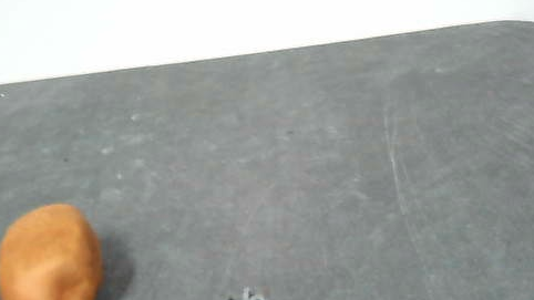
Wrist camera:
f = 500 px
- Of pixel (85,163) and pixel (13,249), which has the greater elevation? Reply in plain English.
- Pixel (13,249) is higher.
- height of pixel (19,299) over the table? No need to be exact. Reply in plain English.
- Its height is 4 cm.
